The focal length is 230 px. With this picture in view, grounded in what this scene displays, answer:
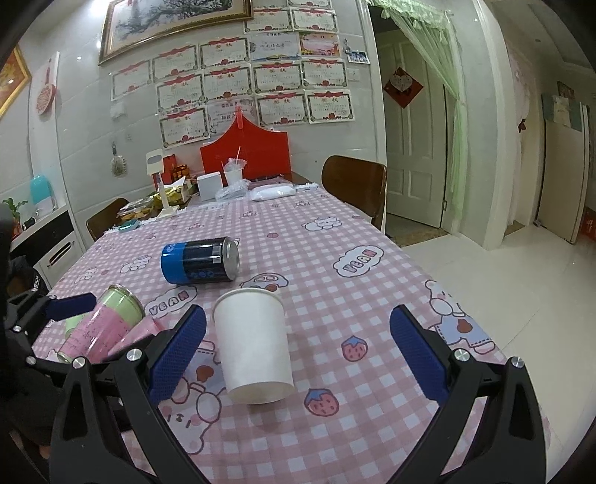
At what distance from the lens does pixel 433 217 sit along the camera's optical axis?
6.447 feet

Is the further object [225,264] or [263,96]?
[263,96]

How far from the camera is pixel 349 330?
0.23m

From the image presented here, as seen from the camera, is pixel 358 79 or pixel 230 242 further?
pixel 358 79

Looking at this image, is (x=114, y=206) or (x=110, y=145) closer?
(x=114, y=206)

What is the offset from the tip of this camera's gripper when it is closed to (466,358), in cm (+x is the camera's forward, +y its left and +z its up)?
(-7.0, -6.1, -0.6)

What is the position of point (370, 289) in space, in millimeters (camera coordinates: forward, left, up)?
(286, -95, -61)

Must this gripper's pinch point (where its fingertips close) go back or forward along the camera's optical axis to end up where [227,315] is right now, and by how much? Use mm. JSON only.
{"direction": "forward", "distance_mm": 55}

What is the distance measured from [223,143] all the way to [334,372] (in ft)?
3.29

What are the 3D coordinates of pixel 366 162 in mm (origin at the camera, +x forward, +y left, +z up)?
(752, -243, 281)

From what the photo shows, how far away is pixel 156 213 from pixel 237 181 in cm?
34.1

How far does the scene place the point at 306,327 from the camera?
0.24 meters

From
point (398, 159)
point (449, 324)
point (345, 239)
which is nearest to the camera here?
point (449, 324)

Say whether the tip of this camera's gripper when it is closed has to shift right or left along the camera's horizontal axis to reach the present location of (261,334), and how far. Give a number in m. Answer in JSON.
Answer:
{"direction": "left", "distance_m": 0.029}

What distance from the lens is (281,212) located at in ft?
1.90

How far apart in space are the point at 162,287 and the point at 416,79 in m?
2.32

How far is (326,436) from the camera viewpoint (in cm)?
13.1

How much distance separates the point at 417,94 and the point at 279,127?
1.44m

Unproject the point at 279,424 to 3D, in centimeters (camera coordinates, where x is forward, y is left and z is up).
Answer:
(14.4, 1.4, -14.9)

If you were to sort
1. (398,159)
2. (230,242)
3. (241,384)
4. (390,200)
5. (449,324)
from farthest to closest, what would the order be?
(390,200), (398,159), (230,242), (449,324), (241,384)

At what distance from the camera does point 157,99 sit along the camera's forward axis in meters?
0.90

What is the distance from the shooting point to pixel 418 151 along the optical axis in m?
1.82

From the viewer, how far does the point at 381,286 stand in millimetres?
288

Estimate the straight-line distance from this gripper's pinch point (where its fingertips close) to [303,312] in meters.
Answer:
0.14

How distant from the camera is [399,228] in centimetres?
206.7

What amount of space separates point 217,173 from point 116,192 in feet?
2.67

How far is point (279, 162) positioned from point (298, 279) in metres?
0.84
